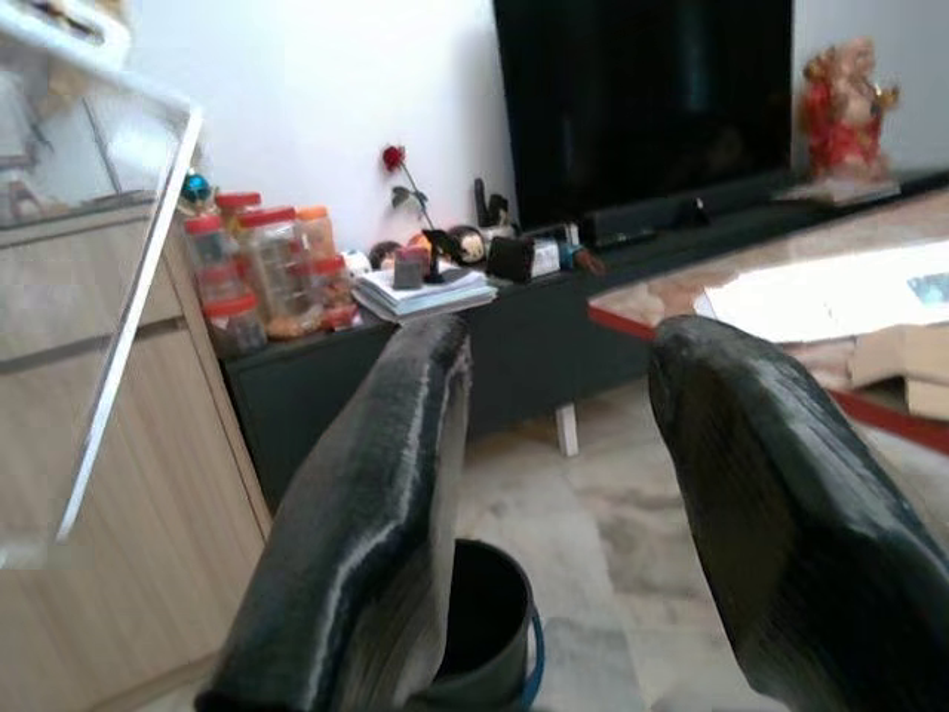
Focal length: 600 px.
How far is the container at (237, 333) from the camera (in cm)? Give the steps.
Real size ≈ 10.4 cm
Opposite edges: (228, 300), (244, 354)
Size in the image = sqrt((244 - 228)^2 + (354 - 300)^2) = 56 px
Depth = focal length * real size / size in the image = 600 * 10.4 / 56 = 111.4 cm
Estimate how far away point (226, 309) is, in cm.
110.5
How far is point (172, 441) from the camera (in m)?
0.935
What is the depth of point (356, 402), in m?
0.071
